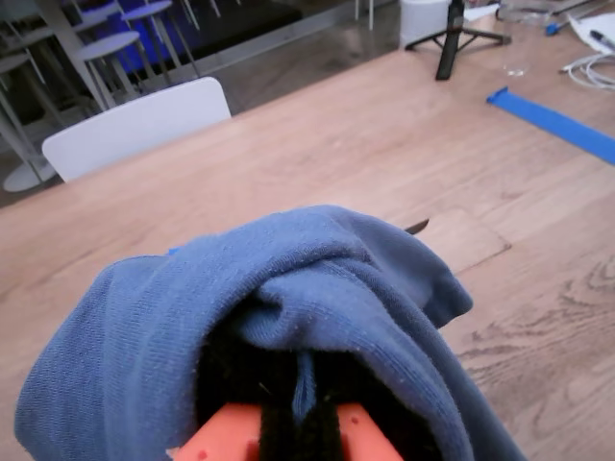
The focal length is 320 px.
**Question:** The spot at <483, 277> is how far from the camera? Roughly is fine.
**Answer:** approx. 15 inches

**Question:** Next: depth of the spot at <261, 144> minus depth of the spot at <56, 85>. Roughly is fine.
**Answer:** approx. -75 inches

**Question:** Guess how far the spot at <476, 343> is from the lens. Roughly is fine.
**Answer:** approx. 13 inches

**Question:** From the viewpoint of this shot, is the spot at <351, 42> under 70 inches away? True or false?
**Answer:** false

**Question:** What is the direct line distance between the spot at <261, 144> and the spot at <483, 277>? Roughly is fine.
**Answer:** approx. 19 inches

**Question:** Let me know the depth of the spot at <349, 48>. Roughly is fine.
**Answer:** approx. 121 inches

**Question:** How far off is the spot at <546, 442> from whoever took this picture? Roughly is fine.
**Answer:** approx. 10 inches

